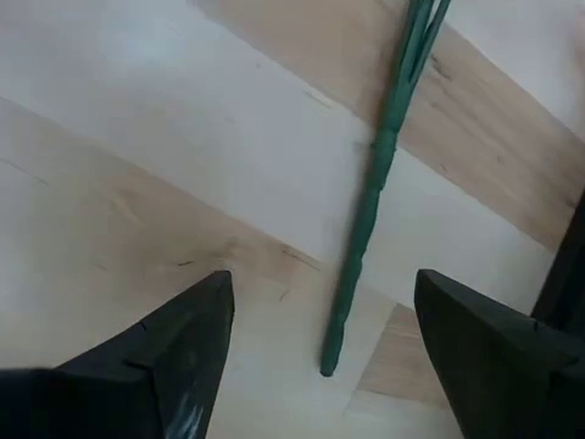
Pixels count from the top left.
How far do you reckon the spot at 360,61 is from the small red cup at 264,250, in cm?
Not in view
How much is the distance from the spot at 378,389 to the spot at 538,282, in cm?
7.4
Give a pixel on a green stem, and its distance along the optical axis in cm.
373,194, 12.2 cm
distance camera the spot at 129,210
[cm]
10.0
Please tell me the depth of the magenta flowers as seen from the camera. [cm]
Magenta flowers not found
